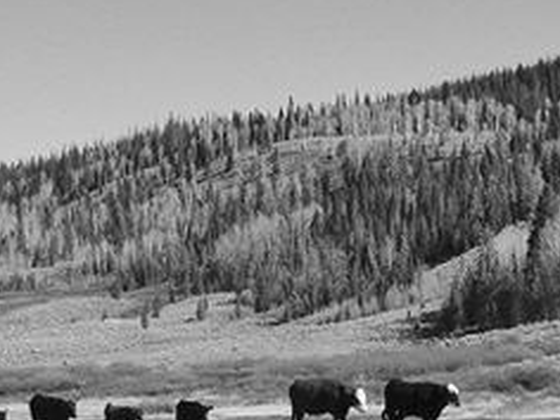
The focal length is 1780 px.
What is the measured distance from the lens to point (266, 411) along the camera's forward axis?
58.3 meters

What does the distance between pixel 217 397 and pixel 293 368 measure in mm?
8938

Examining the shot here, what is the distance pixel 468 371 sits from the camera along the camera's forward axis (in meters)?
68.3

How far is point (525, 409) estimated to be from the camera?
185 ft

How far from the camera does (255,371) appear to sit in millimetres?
75407

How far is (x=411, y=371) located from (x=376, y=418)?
2029cm

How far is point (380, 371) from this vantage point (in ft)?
239

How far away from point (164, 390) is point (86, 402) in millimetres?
3966

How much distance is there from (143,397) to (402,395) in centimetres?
3291

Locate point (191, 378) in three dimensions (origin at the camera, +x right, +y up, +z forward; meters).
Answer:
(-3.74, -7.07, 74.66)

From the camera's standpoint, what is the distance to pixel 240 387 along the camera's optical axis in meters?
69.5

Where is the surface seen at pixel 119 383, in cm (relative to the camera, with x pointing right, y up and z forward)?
(-686, -741, 7602)

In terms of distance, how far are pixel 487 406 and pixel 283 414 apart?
662 centimetres

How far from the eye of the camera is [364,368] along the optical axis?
7389 cm

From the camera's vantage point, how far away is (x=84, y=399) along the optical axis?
7050 centimetres

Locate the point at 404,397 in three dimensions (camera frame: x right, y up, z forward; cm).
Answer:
(267, -402, 3818)

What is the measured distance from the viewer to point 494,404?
191ft
